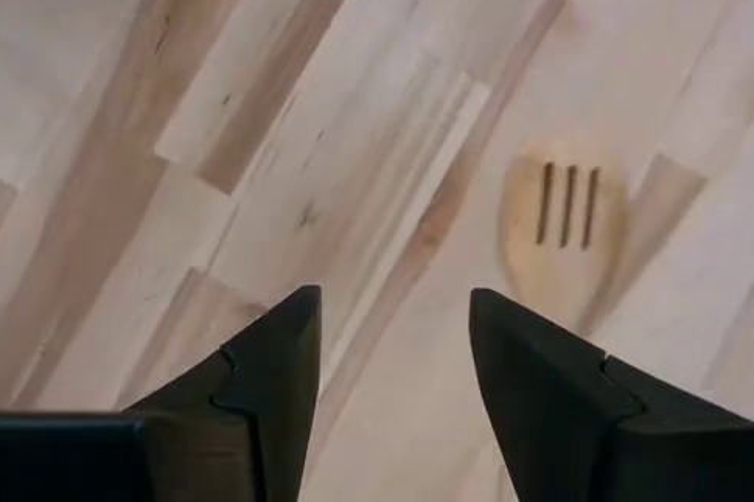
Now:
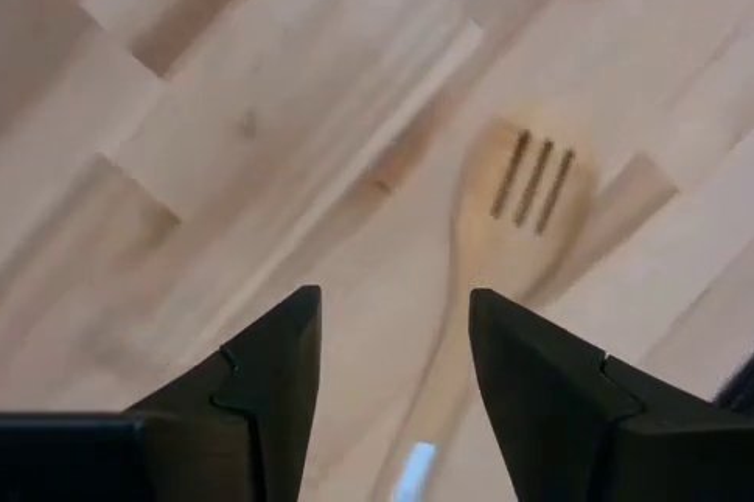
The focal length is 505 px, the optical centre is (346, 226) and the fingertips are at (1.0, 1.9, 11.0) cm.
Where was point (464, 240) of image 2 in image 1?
[517, 271]
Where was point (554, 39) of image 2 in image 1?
[553, 77]
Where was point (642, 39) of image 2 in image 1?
[633, 55]
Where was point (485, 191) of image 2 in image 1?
[526, 223]
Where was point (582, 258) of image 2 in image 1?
[631, 263]
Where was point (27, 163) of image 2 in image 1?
[135, 288]
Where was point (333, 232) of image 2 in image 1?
[399, 289]
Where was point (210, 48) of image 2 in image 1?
[262, 159]
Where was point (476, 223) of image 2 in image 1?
[524, 253]
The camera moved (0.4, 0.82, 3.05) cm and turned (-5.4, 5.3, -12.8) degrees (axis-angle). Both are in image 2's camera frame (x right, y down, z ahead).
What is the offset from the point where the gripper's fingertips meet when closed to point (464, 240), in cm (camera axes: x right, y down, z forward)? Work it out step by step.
Match in image 1: (517, 271)
Lens distortion: small
Corrected for the turn = (517, 271) rotated by (5.4, -5.3, 12.8) degrees = (457, 254)
Shift in y = 254 - 240 = 14 px
Pixels from centre = 254 - 226 = 28 px
Depth = (focal length * move down - pixels from centre * move ahead) / shift = (505 * 0.82 - 28 * 3.05) / 14 = (414.1 - 85.4) / 14 = 328.7 / 14 = 23.5 cm
Right of the camera = (x - centre x) * depth / focal length = (464 - 346) * 23.5 / 505 = 5.5 cm
Down from the camera = (y - centre y) * depth / focal length = (240 - 226) * 23.5 / 505 = 0.7 cm
Offset = (right, down, depth) - fingertips = (5.5, 0.7, 23.5) - (1.0, 1.9, 11.0) = (4.5, -1.2, 12.5) cm
Between the fingers? no
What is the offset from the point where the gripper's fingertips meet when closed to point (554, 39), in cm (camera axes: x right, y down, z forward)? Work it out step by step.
Match in image 1: (553, 77)
Lens distortion: small
Corrected for the turn = (553, 77) rotated by (5.4, -5.3, 12.8) degrees = (538, 75)
Shift in y = 75 - 39 = 36 px
Pixels from centre = 75 - 226 = -151 px
Depth = (focal length * move down - pixels from centre * move ahead) / shift = (505 * 0.82 - (-151) * 3.05) / 36 = (414.1 - (-460.55)) / 36 = 874.65 / 36 = 24.3 cm
Right of the camera = (x - centre x) * depth / focal length = (554 - 346) * 24.3 / 505 = 10.0 cm
Down from the camera = (y - centre y) * depth / focal length = (39 - 226) * 24.3 / 505 = -9.0 cm
Offset = (right, down, depth) - fingertips = (10.0, -9.0, 24.3) - (1.0, 1.9, 11.0) = (9.0, -10.9, 13.3) cm
Between the fingers? no
